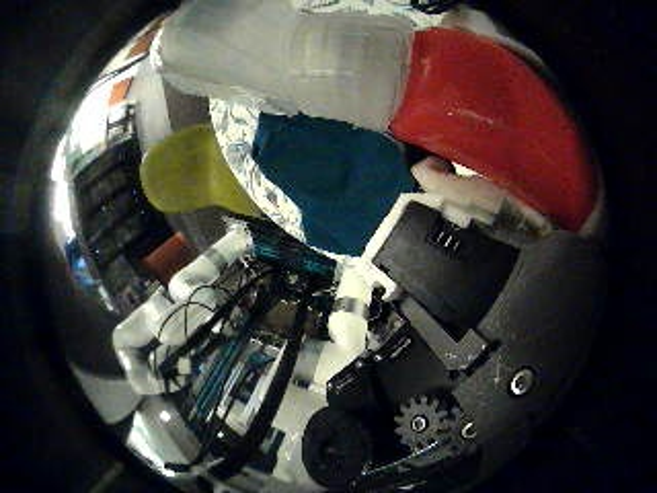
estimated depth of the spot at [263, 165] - 23.9 centimeters.
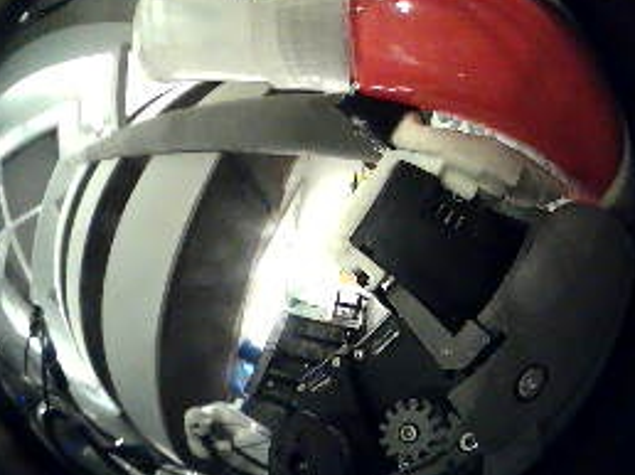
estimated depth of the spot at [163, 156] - 183.9 centimeters.
